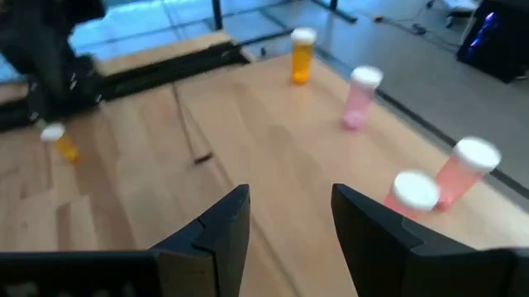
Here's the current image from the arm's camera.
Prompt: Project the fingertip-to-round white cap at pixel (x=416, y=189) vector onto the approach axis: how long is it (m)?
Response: 0.046 metres

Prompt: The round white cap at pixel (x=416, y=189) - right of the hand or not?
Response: yes

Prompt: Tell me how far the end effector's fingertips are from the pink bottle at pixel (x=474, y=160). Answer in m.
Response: 0.145 metres

